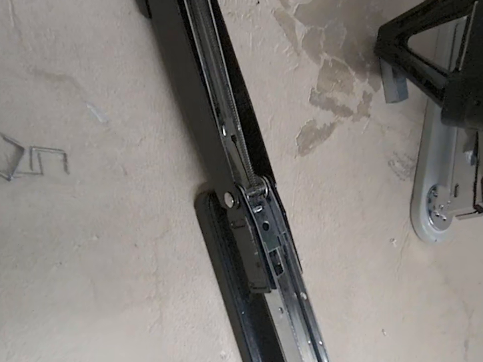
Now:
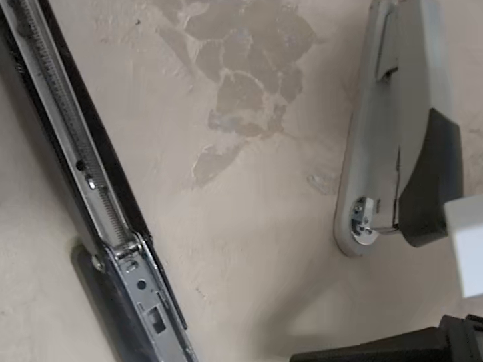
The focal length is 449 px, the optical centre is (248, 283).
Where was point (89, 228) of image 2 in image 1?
[224, 167]
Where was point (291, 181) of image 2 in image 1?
[376, 163]
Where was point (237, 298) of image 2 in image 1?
[329, 265]
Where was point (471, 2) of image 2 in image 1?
out of view
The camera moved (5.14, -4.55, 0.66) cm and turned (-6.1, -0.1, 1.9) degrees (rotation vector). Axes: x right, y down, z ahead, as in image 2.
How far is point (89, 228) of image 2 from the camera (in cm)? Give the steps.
In image 1: (224, 167)
Lens distortion: small, but non-square pixels can throw off triangulation
Estimated depth ≈ 18.0 cm
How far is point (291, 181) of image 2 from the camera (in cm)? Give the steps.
In image 1: (376, 163)
Lens distortion: small, but non-square pixels can throw off triangulation
Estimated depth ≈ 26.1 cm
